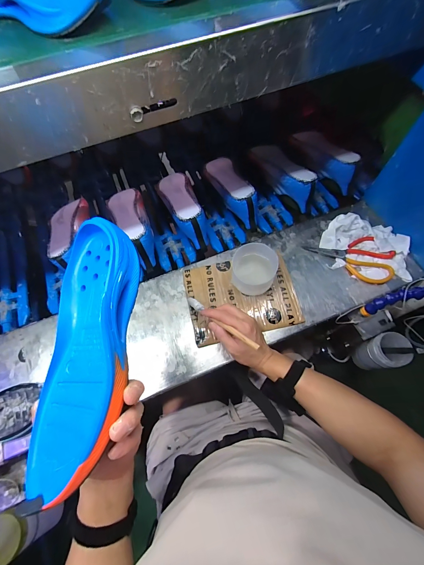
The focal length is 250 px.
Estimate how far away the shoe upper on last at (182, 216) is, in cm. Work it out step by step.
Edges: (168, 175), (206, 251)
Actual size ~ 21.8 cm
Size in the image = sqrt((206 - 168)**2 + (251 - 175)**2) = 85 px
Depth = focal length * actual size / size in the image = 250 * 21.8 / 85 = 64.1 cm
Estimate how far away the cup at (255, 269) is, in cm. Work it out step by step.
Edges: (255, 242), (255, 296)
Actual size ~ 11.4 cm
Size in the image = 296 - 242 = 54 px
Depth = focal length * actual size / size in the image = 250 * 11.4 / 54 = 52.8 cm
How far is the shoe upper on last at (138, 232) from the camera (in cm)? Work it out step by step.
Edges: (115, 193), (152, 272)
Actual size ~ 21.7 cm
Size in the image = sqrt((152 - 115)**2 + (272 - 193)**2) = 87 px
Depth = focal length * actual size / size in the image = 250 * 21.7 / 87 = 62.4 cm
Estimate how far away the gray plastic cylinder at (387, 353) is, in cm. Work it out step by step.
Edges: (351, 356), (415, 351)
Actual size ~ 15.0 cm
Size in the image = sqrt((415 - 351)**2 + (356 - 351)**2) = 64 px
Depth = focal length * actual size / size in the image = 250 * 15.0 / 64 = 58.6 cm
